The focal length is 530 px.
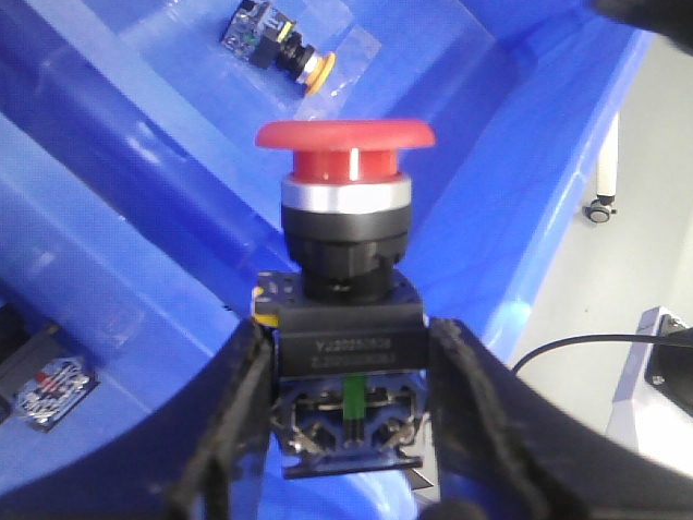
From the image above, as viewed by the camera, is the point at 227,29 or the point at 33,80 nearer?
the point at 33,80

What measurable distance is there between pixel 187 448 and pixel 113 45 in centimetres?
17.2

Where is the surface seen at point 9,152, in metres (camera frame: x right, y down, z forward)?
(-0.105, -0.034, 0.167)

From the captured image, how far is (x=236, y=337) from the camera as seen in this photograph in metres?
0.11

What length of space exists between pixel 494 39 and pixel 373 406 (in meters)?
0.54

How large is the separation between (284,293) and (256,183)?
0.310 ft

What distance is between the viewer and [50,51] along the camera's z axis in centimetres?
19.5

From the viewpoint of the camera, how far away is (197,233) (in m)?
0.22

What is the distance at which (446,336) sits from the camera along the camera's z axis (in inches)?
4.24

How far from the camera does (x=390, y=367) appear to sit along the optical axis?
0.370 feet

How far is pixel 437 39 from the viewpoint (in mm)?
529

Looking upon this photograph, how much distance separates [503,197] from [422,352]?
247mm

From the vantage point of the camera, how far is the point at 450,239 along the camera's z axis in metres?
0.36

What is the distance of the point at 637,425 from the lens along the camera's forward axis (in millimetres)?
476

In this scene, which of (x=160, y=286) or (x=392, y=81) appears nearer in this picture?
(x=160, y=286)

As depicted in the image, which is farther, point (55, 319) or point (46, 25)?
point (55, 319)

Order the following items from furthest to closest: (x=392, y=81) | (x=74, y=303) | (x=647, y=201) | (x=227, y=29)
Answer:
(x=647, y=201), (x=392, y=81), (x=227, y=29), (x=74, y=303)

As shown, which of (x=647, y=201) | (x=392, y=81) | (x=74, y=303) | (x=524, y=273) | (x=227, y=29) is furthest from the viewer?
(x=647, y=201)

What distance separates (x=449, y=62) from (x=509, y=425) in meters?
0.51

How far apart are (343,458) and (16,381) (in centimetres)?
21.2

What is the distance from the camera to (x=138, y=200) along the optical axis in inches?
9.52

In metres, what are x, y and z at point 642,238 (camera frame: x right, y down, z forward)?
(0.924, -0.069, 1.681)

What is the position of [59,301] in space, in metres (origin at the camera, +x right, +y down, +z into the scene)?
(-0.127, 0.018, 0.240)
